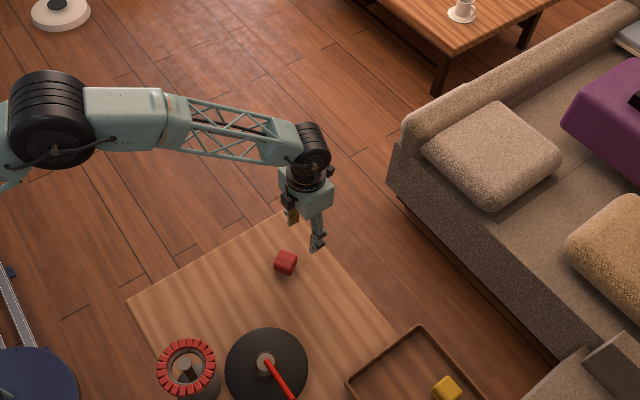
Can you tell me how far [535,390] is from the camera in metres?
1.731

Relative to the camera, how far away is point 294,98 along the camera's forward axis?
116.19 inches

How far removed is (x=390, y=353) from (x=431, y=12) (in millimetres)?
2046

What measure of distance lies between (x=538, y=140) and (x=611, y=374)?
2.921 ft

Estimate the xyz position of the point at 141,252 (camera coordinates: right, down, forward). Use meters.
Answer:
(-0.823, 0.242, 2.350)

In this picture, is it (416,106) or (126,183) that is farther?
(416,106)

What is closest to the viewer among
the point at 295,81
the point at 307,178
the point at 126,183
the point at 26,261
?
the point at 307,178

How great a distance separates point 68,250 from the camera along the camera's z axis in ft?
7.681

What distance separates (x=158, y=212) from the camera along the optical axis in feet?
8.124

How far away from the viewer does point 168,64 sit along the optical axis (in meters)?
3.072

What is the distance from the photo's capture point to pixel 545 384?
67.94 inches

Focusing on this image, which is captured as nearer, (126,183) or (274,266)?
(274,266)

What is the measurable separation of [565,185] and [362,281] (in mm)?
945

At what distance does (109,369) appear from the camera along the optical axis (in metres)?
2.048

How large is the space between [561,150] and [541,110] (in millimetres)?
238

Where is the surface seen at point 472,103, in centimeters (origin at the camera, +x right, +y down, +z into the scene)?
(63.1, -39.9, 210.9)

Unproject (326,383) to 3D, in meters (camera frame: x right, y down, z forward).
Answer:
(0.016, 0.458, 1.271)

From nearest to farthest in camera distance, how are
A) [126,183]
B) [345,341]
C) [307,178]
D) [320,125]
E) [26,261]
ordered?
[307,178] < [345,341] < [26,261] < [126,183] < [320,125]

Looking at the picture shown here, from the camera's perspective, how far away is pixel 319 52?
10.458 feet

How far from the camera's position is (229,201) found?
252.9 centimetres

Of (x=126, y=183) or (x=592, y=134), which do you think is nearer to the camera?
(x=592, y=134)

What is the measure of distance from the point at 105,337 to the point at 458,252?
1.530m

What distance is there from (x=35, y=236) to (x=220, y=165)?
3.030 feet
